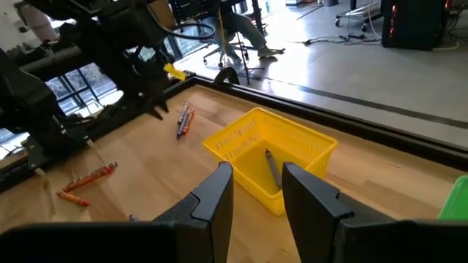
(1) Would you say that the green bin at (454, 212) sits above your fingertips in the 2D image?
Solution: No.
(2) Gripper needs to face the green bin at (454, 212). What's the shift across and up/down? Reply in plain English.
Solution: The move is 16.5 centimetres to the right and 7.4 centimetres down.
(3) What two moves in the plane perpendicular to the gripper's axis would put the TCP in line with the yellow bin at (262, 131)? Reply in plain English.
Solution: To center the yellow bin at (262, 131) on the tool axis, the gripper moves 2.8 centimetres to the right and 8.3 centimetres down.
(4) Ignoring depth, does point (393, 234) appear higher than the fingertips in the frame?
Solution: No.
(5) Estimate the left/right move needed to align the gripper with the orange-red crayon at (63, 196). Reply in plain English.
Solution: Looks like 31.4 centimetres to the left.
